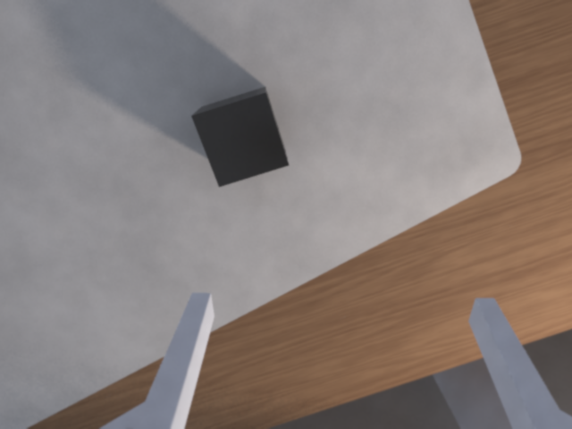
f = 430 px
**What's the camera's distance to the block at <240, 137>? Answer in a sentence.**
I'd estimate 233mm.

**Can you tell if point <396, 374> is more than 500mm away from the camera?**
No

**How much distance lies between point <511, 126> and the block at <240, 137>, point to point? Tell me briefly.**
Approximately 185mm.

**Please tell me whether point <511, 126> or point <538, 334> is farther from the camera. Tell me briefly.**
Point <538, 334>, I'd say.

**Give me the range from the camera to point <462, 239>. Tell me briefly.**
Depth: 311mm.

